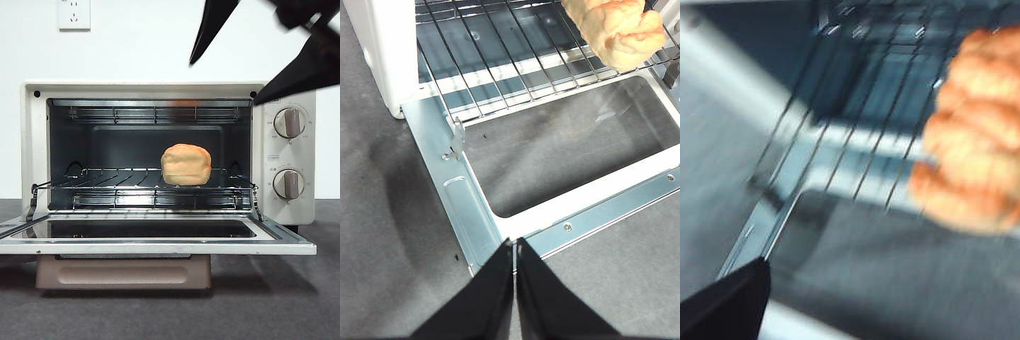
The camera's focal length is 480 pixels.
finger alignment to the bread at (988, 132):
right: 3.0 centimetres; up: 0.6 centimetres
